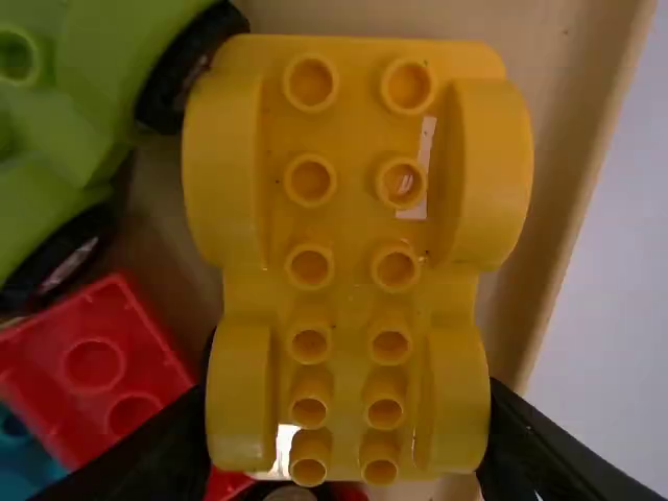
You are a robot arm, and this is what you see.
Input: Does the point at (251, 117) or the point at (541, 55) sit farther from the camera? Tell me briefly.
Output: The point at (541, 55) sits farther back.
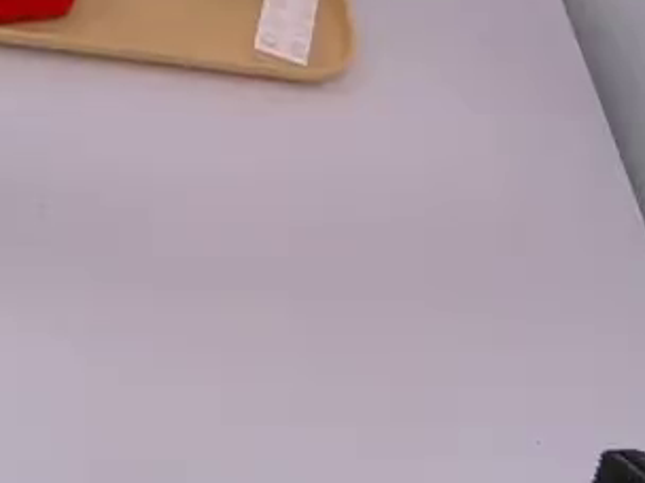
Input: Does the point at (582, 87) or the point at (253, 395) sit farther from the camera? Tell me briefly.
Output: The point at (582, 87) sits farther back.
